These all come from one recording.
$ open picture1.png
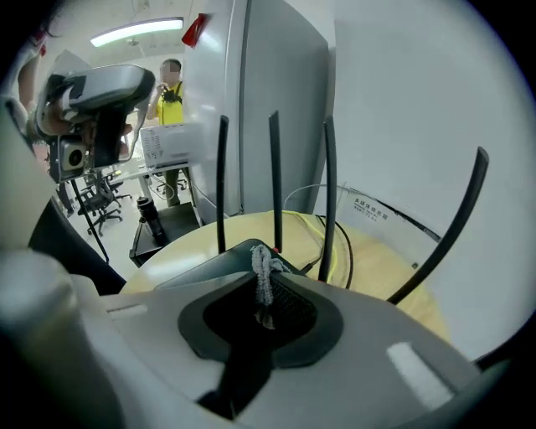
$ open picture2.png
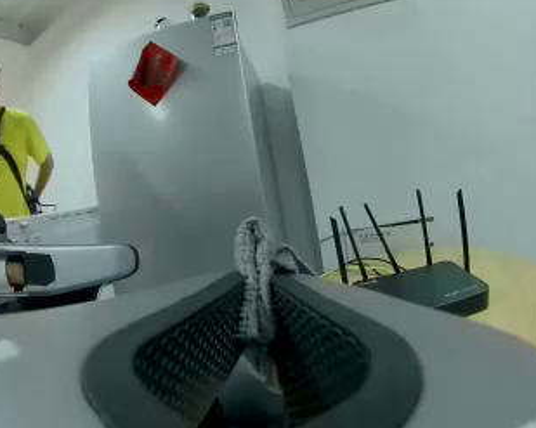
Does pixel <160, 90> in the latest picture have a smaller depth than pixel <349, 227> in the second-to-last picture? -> no
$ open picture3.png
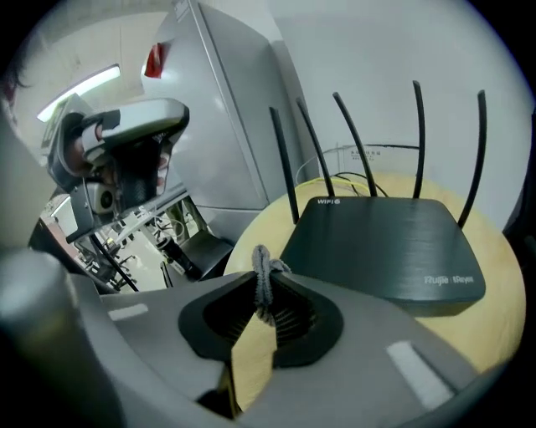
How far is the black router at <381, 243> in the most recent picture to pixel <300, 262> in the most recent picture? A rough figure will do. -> 9 centimeters
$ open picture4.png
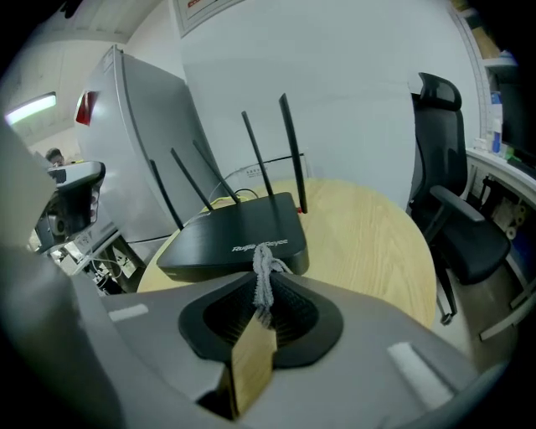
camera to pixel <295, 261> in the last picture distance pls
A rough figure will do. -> 12 centimeters
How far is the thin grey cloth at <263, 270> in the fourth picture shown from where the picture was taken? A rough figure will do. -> 10 centimeters
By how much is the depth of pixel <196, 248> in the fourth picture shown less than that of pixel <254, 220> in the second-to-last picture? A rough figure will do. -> 13 centimeters
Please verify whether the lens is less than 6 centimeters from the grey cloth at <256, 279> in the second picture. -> no
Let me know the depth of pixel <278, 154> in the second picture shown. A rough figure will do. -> 107 centimeters
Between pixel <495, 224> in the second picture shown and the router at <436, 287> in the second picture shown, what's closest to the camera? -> the router at <436, 287> in the second picture shown
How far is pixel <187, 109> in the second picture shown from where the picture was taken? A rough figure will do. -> 60 centimeters
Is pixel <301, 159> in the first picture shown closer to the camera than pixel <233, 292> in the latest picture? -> no
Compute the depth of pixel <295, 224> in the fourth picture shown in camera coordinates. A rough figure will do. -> 16 centimeters
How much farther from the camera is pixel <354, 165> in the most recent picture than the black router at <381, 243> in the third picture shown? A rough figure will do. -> 29 centimeters
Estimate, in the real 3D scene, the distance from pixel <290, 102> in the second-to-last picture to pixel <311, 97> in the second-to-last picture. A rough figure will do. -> 27 centimeters
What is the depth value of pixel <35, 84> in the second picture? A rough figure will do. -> 168 centimeters
